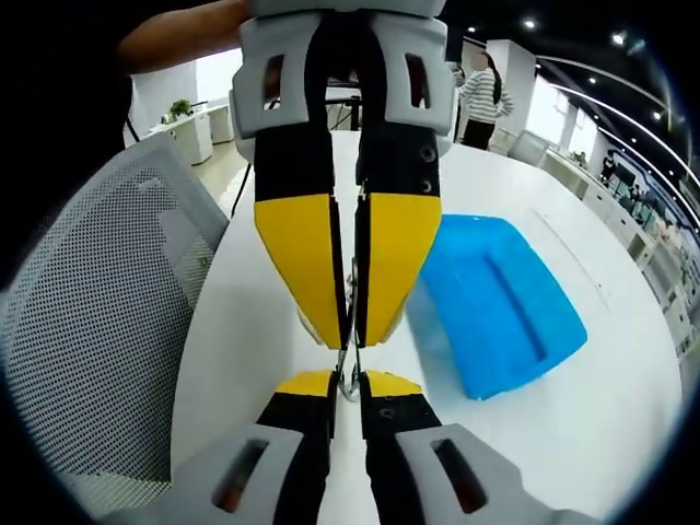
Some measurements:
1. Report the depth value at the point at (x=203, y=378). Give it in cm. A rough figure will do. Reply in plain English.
Close to 13 cm.
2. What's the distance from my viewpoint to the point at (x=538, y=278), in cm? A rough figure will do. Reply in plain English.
The camera is 18 cm from the point at (x=538, y=278).
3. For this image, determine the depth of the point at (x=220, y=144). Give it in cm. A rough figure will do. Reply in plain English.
Estimated at 320 cm.
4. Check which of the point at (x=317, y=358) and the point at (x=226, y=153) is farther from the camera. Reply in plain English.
The point at (x=226, y=153) is the farther one.
